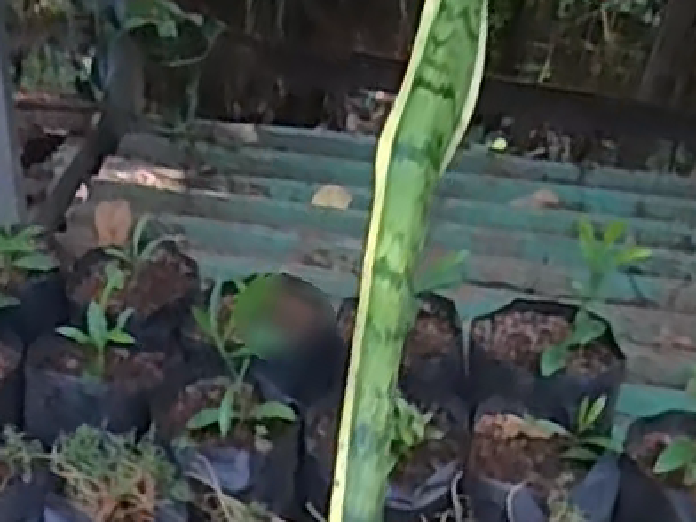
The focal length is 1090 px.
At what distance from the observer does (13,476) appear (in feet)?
3.230

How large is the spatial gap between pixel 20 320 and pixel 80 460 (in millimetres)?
193

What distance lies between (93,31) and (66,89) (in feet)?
0.349

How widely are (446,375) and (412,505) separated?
16.9 centimetres

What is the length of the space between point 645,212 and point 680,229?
6.4 cm

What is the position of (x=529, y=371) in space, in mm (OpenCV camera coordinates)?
(184, 113, 1117)

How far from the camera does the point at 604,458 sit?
104.9 centimetres

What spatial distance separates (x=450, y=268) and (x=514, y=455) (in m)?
0.220

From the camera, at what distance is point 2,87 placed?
1.278 metres

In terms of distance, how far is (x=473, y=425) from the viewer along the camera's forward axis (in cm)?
107.2

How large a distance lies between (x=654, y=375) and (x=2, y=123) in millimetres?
846

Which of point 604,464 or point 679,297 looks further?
point 679,297

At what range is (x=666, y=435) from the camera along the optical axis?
41.93 inches

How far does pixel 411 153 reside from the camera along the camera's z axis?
466 millimetres

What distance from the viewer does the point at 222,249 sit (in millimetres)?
1484

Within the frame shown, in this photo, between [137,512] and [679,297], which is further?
[679,297]

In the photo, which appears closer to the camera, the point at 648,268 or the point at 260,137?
the point at 648,268

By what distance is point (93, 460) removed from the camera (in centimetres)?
99.6

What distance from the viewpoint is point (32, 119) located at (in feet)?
5.926

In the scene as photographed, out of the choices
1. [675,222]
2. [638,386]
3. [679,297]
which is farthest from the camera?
[675,222]

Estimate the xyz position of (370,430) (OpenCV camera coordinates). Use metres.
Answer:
(0.009, 0.069, 0.441)

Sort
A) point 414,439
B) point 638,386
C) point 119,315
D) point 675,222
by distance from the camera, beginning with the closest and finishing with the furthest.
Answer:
point 414,439
point 119,315
point 638,386
point 675,222

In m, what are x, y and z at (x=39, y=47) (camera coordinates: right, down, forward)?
(-0.499, -0.347, 1.762)
